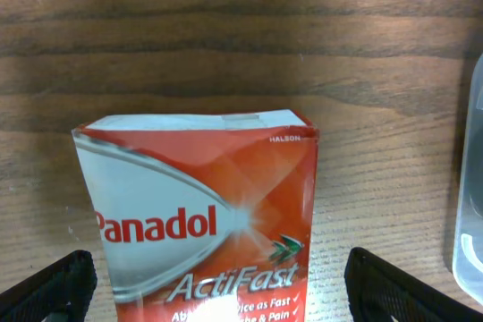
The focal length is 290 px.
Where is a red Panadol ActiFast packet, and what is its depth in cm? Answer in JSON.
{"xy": [199, 179], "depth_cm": 8.0}
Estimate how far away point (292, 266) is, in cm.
8.9
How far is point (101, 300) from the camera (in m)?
0.125
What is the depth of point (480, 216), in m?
0.126
